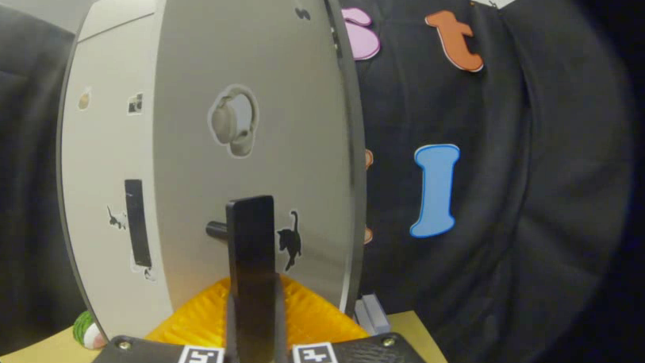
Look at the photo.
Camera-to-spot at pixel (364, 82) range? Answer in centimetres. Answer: approx. 69.2 cm
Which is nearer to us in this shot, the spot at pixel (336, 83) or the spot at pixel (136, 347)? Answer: the spot at pixel (136, 347)
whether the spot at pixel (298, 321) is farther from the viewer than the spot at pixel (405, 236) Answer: no
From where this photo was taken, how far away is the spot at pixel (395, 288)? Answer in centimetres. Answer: approx. 80.8 cm
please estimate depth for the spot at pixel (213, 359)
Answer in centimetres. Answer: approx. 5.8 cm
